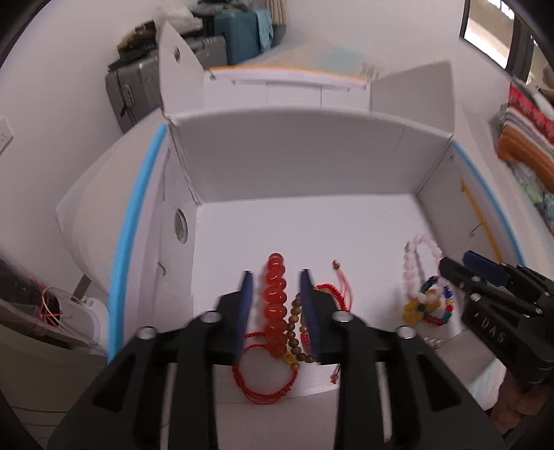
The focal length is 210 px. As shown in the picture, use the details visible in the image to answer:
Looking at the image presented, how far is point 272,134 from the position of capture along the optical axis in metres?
0.185

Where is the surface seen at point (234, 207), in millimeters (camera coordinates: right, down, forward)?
(-48, -24, 249)

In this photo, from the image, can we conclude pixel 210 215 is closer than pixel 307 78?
Yes

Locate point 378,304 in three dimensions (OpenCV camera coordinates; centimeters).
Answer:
(10.8, 8.0, 19.4)

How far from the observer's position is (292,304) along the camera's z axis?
0.625 feet

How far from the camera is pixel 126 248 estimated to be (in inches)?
3.60

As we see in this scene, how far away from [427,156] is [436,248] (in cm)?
12.6

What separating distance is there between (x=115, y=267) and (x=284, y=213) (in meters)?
0.192

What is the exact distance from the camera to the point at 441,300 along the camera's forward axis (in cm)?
19.3

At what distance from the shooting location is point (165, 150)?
148 millimetres

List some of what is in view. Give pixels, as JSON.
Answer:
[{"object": "red bead bracelet", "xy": [276, 305]}]

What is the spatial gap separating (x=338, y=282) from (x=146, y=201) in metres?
0.186

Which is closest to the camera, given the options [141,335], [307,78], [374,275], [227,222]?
[141,335]

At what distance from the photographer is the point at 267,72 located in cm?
32.4

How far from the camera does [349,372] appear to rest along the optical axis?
0.050 metres

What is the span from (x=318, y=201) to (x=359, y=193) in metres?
0.062

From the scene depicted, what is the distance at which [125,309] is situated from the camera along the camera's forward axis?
80mm

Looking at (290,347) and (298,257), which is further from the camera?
(298,257)
